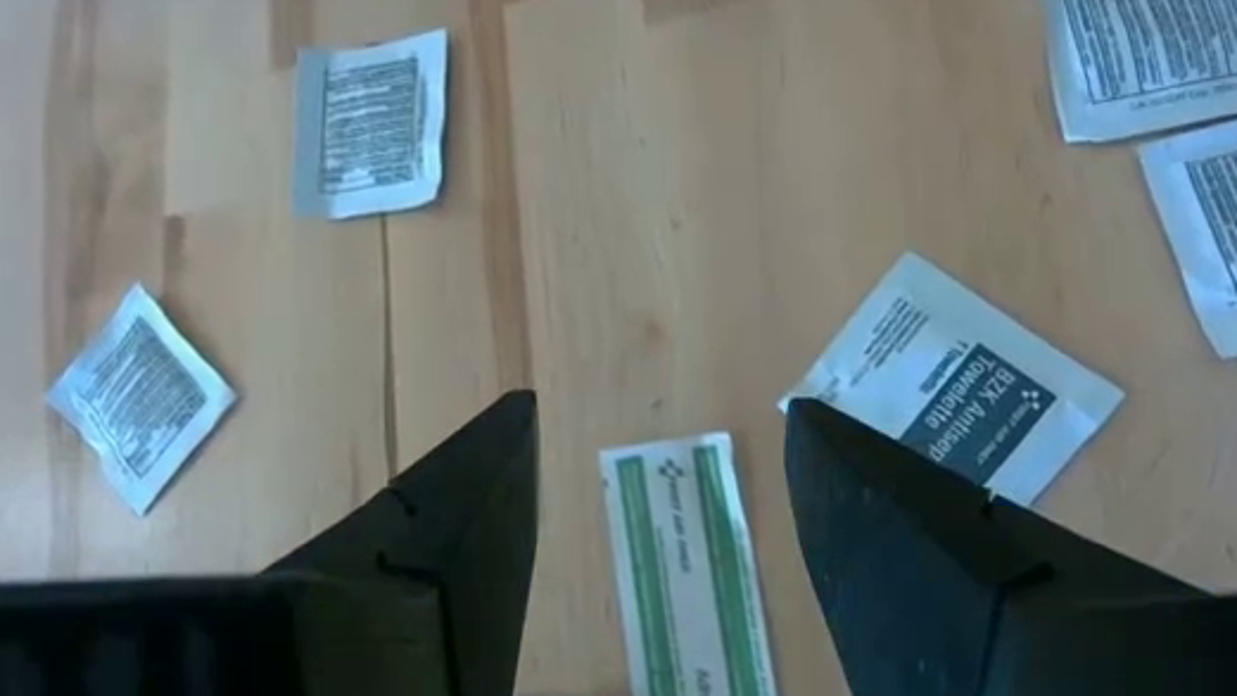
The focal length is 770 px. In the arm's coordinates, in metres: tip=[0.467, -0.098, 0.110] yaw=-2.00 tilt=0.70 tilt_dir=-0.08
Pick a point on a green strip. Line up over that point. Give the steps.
Green strip: at (649, 576)
Going straight down, the gripper lands at: (740, 474)
Gap right in the image ≈ -0.024 m
Gap up in the image ≈ -0.024 m
Image right, in the arm's axes = (cos(yaw), sin(yaw)) = (cos(-2.00), sin(-2.00)) = (-0.416, -0.909)
Image up, in the arm's axes = (-sin(yaw), cos(yaw)) = (0.909, -0.416)
Move = gap right * image right + gap up * image up = -0.024 * (-0.416, -0.909) + (-0.024) * (0.909, -0.416) = (-0.012, 0.032) m
New position = tip + move = (0.467, -0.098) + (-0.012, 0.032) = (0.455, -0.066) m
Length of the move = sqrt((-0.012)^2 + 0.032^2) = 0.034 m
Lined up before moving (within 0.02 m)? 0.034 >= 0.02, so no
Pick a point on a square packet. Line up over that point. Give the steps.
Square packet: at (143, 395)
Going straight down, the gripper lands at: (740, 474)
Gap right in the image ≈ -0.190 m
Gap up in the image ≈ 0.028 m
Image right, in the arm's axes = (cos(yaw), sin(yaw)) = (cos(-2.00), sin(-2.00)) = (-0.416, -0.909)
Image up, in the arm's axes = (-sin(yaw), cos(yaw)) = (0.909, -0.416)
Move = gap right * image right + gap up * image up = -0.190 * (-0.416, -0.909) + 0.028 * (0.909, -0.416) = (0.104, 0.161) m
New position = tip + move = (0.467, -0.098) + (0.104, 0.161) = (0.571, 0.063) m
Length of the move = sqrt(0.104^2 + 0.161^2) = 0.192 m
Lined up before moving (within 0.02 m)? 0.192 >= 0.02, so no
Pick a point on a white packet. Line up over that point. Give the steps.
White packet: at (1188, 41)
Going straight down, the gripper lands at: (740, 474)
Gap right in the image ≈ 0.110 m
Gap up in the image ≈ 0.096 m
Image right, in the arm's axes = (cos(yaw), sin(yaw)) = (cos(-2.00), sin(-2.00)) = (-0.416, -0.909)
Image up, in the arm's axes = (-sin(yaw), cos(yaw)) = (0.909, -0.416)
Move = gap right * image right + gap up * image up = 0.110 * (-0.416, -0.909) + 0.096 * (0.909, -0.416) = (0.042, -0.140) m
New position = tip + move = (0.467, -0.098) + (0.042, -0.140) = (0.509, -0.238) m
Length of the move = sqrt(0.042^2 + (-0.140)^2) = 0.146 m
Lined up before moving (within 0.02 m)? 0.146 >= 0.02, so no
